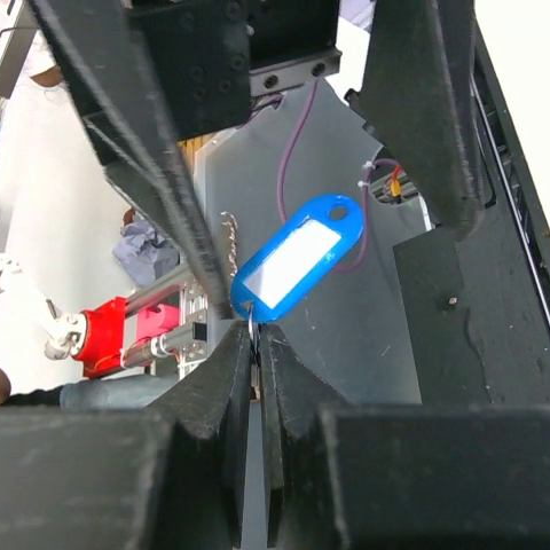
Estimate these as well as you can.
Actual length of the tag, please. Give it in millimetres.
48

